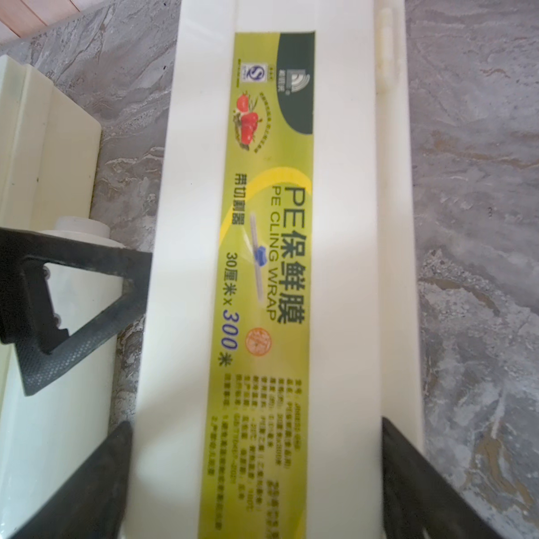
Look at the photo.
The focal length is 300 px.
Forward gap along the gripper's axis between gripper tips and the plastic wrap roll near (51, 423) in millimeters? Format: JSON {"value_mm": 67}
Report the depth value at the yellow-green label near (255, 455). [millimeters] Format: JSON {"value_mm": 86}
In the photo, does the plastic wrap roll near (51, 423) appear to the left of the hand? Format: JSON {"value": true}
